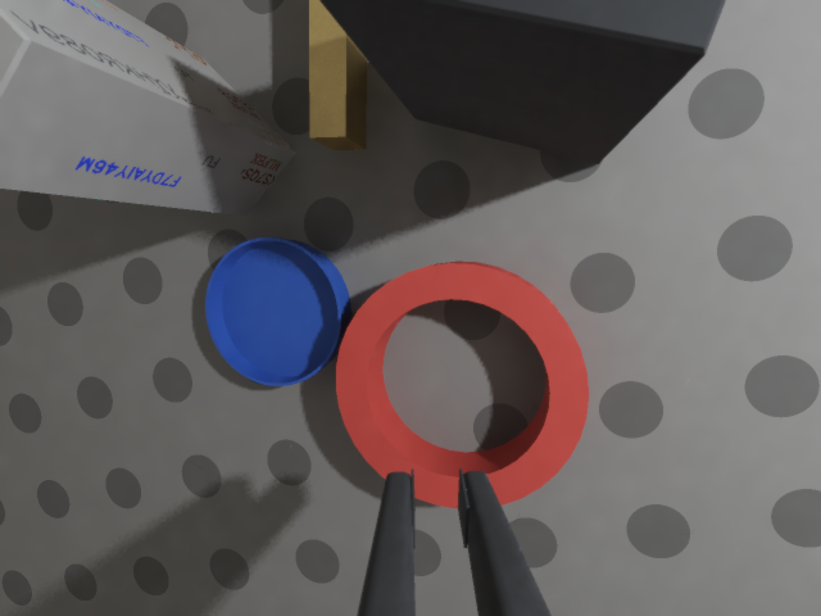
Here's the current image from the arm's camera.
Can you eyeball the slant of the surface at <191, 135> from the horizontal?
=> 90 degrees.
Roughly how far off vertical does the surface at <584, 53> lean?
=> 0 degrees.
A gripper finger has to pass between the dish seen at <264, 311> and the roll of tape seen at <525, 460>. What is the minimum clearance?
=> 0.2in.
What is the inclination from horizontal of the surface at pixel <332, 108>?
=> 0 degrees.
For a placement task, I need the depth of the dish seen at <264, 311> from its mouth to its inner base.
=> 0.4in.
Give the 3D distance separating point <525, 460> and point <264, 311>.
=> 5.5in.
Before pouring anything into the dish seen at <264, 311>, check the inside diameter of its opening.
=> 2.7in.
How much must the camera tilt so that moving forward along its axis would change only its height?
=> 15 degrees.
